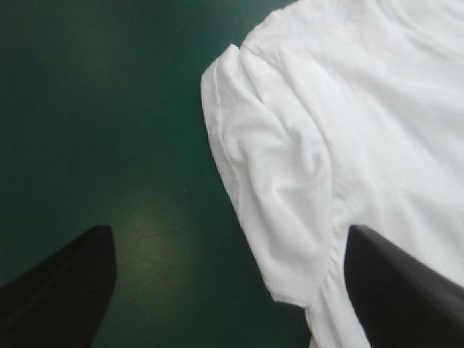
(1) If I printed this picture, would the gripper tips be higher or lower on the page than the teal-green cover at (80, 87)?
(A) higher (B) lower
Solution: (B) lower
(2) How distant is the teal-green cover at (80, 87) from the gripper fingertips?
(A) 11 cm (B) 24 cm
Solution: (B) 24 cm
